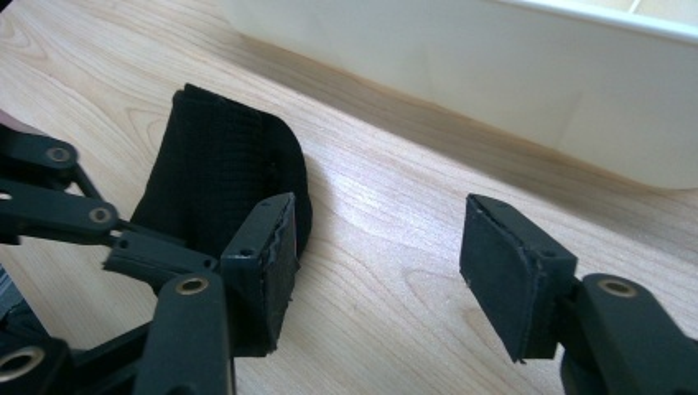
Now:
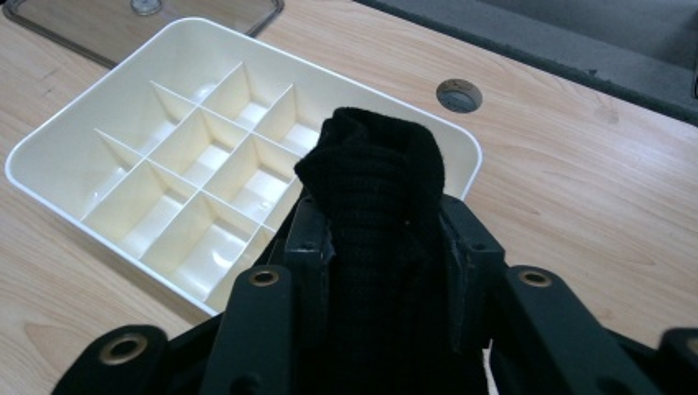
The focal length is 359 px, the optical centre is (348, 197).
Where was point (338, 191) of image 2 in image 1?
moved
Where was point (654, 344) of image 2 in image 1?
out of view
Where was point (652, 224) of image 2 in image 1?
out of view
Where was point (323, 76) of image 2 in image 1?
out of view
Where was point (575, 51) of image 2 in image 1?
out of view
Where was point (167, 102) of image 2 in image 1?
out of view
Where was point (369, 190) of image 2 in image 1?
moved
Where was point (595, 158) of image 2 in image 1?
out of view
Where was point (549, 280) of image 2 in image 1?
on the gripper
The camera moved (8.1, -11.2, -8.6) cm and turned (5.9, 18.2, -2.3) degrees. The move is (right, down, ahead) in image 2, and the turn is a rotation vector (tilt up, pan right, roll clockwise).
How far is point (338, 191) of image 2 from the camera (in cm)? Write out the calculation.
Same point in image 1: it moved, so can't triangulate
Depth by eye ≈ 8.7 cm
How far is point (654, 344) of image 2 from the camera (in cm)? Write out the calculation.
Same point in image 1: out of view, so can't triangulate
Depth by eye ≈ 26.7 cm
